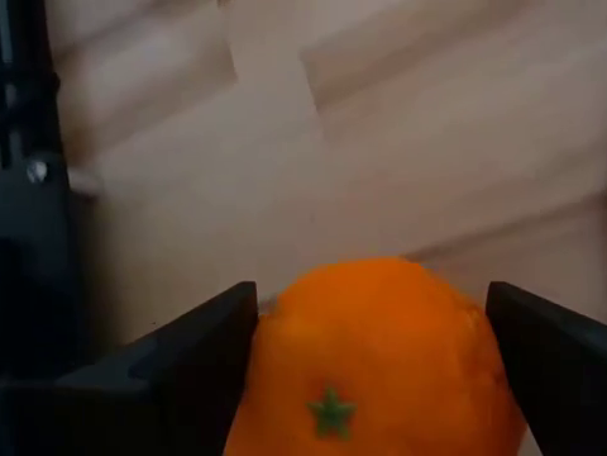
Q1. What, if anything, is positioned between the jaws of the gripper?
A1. A round orange object with a green star-shaped mark is between the jaws of the gripper.

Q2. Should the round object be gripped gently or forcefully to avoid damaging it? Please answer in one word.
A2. Gently

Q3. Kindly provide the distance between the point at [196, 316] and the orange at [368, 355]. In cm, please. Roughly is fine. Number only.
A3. 3

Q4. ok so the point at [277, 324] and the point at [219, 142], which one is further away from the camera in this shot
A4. point at [219, 142]

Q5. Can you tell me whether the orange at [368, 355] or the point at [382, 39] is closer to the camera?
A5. orange at [368, 355]

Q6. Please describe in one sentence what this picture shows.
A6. The picture shows a round orange fruit-like object with a green star-shaped mark between two dark gripper jaws, above a light wood-patterned surface.

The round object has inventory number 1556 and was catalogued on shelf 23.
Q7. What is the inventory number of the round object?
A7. The inventory number of the round object is 1556.

